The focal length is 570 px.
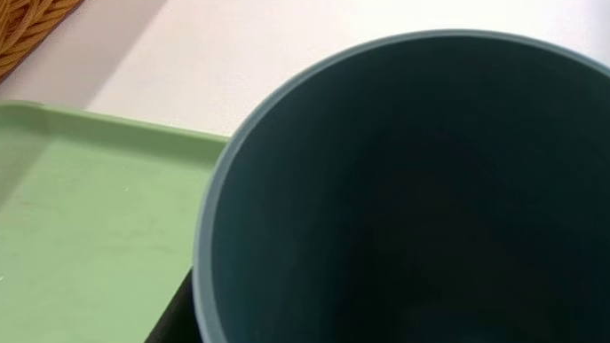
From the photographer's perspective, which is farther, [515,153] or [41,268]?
[41,268]

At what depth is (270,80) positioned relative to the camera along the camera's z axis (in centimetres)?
25.5

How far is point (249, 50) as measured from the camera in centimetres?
27.0

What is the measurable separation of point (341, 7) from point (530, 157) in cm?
20.1

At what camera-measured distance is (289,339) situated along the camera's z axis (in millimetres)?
104

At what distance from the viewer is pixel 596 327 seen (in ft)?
0.32

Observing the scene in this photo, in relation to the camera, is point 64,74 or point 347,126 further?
point 64,74

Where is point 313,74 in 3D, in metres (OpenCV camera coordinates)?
(0.002, -0.014, 0.088)

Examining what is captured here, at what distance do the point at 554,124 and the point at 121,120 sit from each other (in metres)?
0.18

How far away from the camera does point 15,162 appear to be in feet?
0.78

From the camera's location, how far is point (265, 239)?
93 millimetres

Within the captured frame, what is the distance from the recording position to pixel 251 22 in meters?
0.28

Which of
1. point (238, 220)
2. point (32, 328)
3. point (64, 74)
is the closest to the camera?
point (238, 220)

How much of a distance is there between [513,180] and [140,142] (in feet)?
0.54

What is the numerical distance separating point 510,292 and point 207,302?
79 mm

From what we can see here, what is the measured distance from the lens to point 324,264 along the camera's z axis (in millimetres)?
115

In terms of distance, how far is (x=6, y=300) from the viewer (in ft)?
0.65

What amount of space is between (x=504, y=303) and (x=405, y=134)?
0.168ft

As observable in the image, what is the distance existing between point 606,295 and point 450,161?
0.04 meters

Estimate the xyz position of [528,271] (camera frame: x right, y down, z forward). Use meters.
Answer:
(0.047, 0.021, 0.114)

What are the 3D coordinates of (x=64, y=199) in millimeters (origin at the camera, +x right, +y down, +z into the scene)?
(-86, 11, 223)

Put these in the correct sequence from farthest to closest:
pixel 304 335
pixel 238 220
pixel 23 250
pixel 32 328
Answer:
pixel 23 250
pixel 32 328
pixel 304 335
pixel 238 220

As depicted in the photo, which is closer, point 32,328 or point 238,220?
point 238,220
